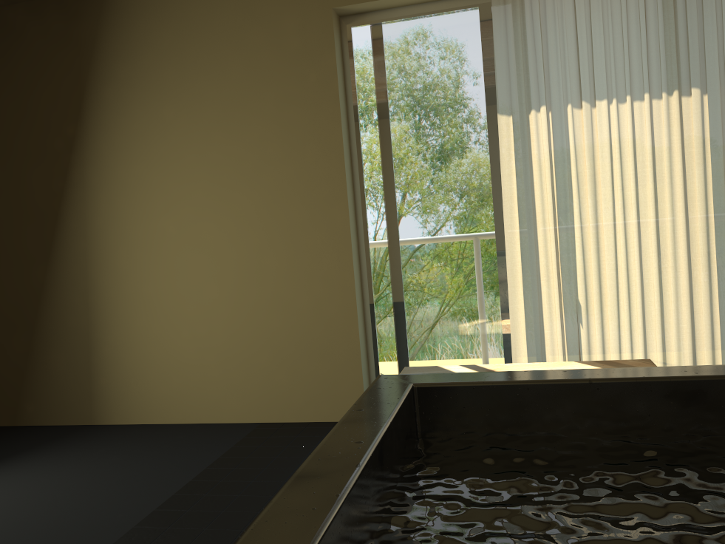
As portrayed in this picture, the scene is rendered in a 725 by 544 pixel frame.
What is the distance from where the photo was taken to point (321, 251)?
3712mm

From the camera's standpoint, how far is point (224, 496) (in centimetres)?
280

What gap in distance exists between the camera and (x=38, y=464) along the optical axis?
344 centimetres

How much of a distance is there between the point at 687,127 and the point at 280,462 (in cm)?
256

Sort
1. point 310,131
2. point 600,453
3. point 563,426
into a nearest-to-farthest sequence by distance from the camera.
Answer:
point 600,453 < point 563,426 < point 310,131

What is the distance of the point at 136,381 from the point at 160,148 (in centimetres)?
143

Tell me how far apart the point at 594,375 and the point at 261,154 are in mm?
2785

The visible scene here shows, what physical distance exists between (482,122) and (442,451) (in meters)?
2.66

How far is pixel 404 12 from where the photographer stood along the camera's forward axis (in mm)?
3660

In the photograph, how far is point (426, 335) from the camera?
3.79 m

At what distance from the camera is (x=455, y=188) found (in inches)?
145

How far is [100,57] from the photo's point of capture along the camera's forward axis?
3.93 metres

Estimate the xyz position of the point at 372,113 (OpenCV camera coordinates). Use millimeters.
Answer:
(59, -911, 3756)

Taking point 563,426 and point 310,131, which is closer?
point 563,426

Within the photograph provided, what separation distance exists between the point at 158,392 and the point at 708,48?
354 cm

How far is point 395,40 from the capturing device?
12.1 feet

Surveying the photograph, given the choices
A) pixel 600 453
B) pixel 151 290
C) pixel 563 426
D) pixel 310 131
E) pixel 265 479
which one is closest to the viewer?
pixel 600 453

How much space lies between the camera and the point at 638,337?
3328mm

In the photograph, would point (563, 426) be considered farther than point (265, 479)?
No

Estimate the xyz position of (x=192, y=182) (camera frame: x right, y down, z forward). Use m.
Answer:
(-1.00, -0.53, 3.86)

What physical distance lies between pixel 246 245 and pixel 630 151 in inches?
83.8

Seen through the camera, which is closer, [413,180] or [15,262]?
[413,180]

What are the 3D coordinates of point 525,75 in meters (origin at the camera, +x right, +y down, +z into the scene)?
(0.83, -1.00, 3.35)
